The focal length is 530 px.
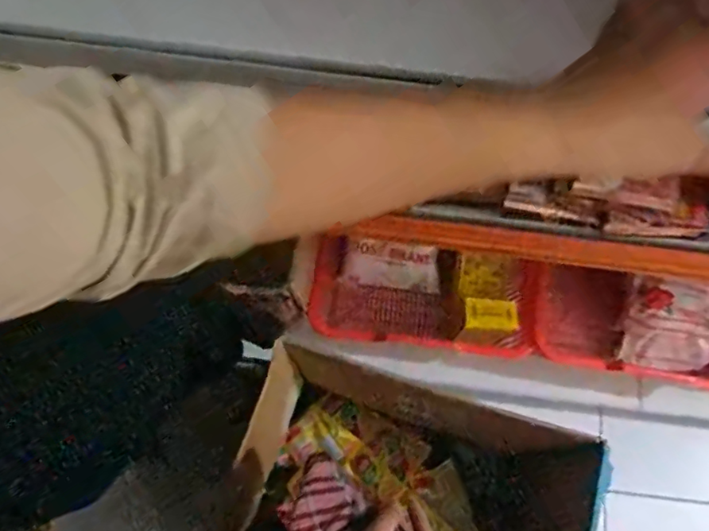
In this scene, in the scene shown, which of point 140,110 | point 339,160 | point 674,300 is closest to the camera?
point 140,110

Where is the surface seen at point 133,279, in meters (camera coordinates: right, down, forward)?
(-0.115, 0.007, 0.276)

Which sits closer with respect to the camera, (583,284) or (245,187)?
(245,187)

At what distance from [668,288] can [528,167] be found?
529 millimetres

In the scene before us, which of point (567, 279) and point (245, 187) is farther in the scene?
point (567, 279)

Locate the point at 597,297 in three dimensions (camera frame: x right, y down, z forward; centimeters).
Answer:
(34.4, 4.6, 74.8)

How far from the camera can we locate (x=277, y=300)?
0.62 m

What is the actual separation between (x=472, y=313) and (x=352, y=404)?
0.720ft

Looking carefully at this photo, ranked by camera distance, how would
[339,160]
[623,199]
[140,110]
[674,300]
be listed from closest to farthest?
[140,110] < [339,160] < [623,199] < [674,300]

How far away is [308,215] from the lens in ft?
0.93

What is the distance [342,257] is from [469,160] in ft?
1.70

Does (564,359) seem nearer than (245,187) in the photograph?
No

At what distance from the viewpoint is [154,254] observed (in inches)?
10.56

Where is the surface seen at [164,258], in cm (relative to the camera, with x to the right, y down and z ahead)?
(-9.9, -0.4, 27.4)

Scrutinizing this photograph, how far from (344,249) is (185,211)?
0.53 m

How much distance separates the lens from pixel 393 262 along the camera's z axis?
0.78 meters

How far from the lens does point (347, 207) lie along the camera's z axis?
28.8cm

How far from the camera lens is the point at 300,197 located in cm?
27.7

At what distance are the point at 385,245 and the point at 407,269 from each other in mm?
58

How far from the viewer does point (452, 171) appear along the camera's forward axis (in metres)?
0.28

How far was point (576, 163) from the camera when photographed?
269mm

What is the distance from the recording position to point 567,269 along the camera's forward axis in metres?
0.75

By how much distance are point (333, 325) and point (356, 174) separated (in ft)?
1.92
